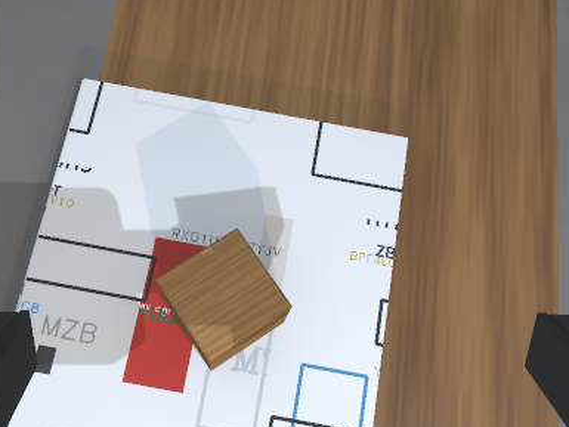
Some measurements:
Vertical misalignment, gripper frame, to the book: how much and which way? down: 8.3 centimetres
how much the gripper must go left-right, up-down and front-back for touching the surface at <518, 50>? right: 13.9 centimetres, then up: 3.0 centimetres, then forward: 23.2 centimetres
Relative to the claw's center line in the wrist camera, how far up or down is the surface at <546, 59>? up: 2.6 centimetres
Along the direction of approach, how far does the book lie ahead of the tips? around 10.8 centimetres
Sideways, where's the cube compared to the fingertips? left: 1.6 centimetres
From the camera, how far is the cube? around 23.9 centimetres
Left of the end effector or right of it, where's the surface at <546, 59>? right
